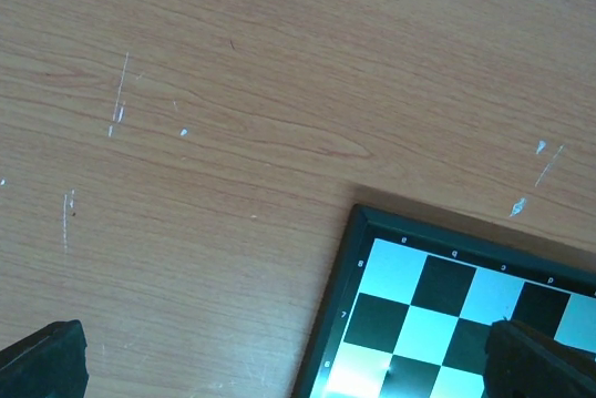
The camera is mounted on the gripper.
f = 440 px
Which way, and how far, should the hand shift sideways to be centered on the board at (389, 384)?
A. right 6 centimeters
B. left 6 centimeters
A. right 6 centimeters

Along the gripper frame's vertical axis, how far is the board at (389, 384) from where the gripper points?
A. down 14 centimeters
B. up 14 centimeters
A. down 14 centimeters

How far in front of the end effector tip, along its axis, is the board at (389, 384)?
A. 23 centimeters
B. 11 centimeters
B. 11 centimeters

